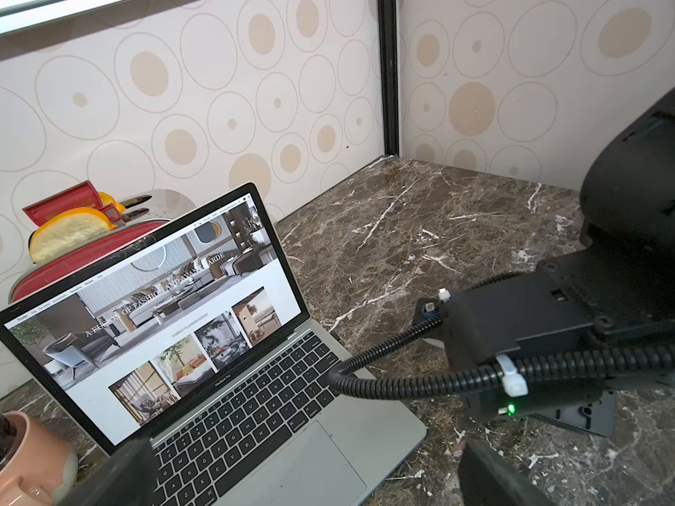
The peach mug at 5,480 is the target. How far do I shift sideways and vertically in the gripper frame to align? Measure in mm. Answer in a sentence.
The alignment correction needed for the peach mug at 5,480 in the gripper's own frame is 286 millimetres to the left and 206 millimetres down.
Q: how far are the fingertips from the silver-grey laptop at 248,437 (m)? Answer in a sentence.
Measured from the fingertips, the silver-grey laptop at 248,437 is 0.299 metres away.
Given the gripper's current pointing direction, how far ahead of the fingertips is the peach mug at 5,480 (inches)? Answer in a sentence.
Projected onto the approach axis, the distance from the fingertips to the peach mug at 5,480 comes to 4.9 inches.
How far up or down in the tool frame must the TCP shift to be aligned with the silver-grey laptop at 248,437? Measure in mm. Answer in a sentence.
The up/down move of the end effector in its own frame that lines it up with the silver-grey laptop at 248,437 is 226 millimetres down.
